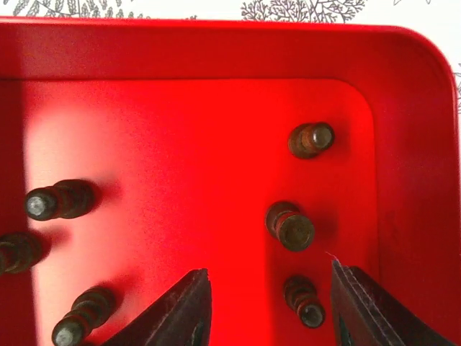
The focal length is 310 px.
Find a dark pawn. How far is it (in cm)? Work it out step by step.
Location: (63, 201)
Opposite edges: (24, 204), (94, 196)
Size in the image = √((94 − 24)² + (204 − 196)²) = 70 px
Real size ≈ 2.6 cm
Distance = focal length × real size / size in the image = 310 × 2.6 / 70 = 11.5 cm
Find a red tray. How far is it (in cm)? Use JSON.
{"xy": [152, 107], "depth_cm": 13.3}
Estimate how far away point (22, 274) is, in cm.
12.7
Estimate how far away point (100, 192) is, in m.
0.131
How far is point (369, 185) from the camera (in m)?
0.148
